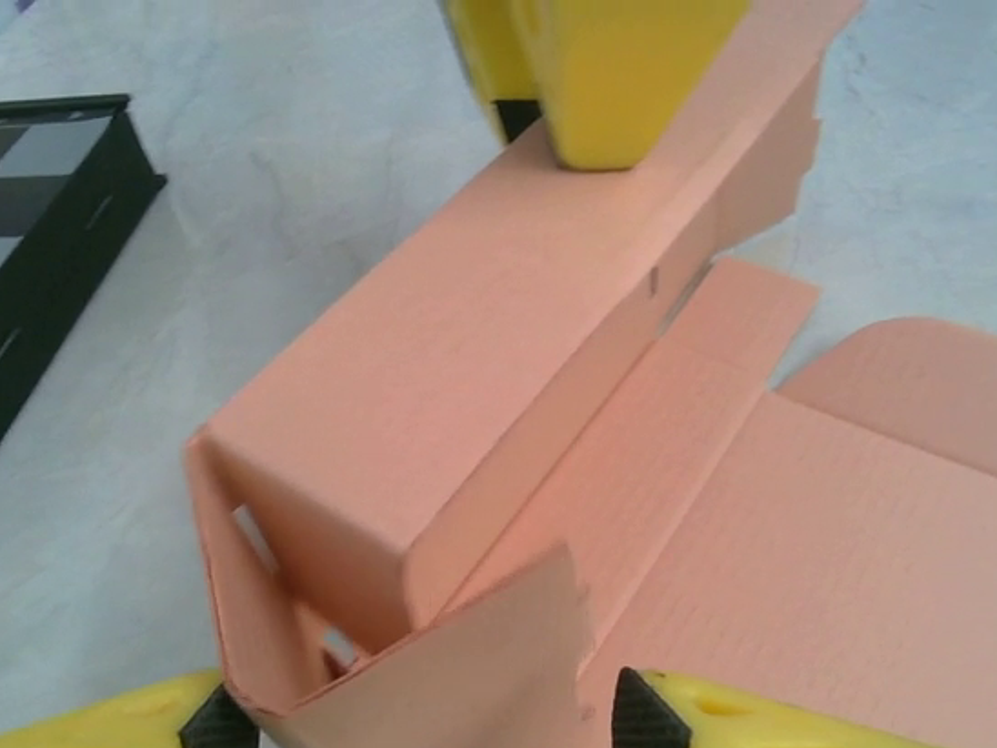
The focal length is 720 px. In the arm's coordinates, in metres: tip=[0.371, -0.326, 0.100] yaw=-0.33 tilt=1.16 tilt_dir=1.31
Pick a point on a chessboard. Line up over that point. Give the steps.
Chessboard: pixel (0, 208)
Spot straight below the gripper: (436, 709)
Offset right in the picture: about -0.170 m
Offset up in the picture: about 0.209 m
Picture right, in the arm's axes = (cos(yaw), sin(yaw)) = (cos(-0.33), sin(-0.33)) = (0.946, -0.324)
Picture up, in the arm's axes = (-sin(yaw), cos(yaw)) = (0.324, 0.946)
Move = offset right * picture right + offset up * picture up = -0.170 * (0.946, -0.324) + 0.209 * (0.324, 0.946) = (-0.093, 0.253) m
New position = tip + move = (0.371, -0.326) + (-0.093, 0.253) = (0.278, -0.073) m
Distance to move = sqrt((-0.093)^2 + 0.253^2) = 0.270 m
Lined up to begin with (within 0.02 m)? 0.270 >= 0.02, so no
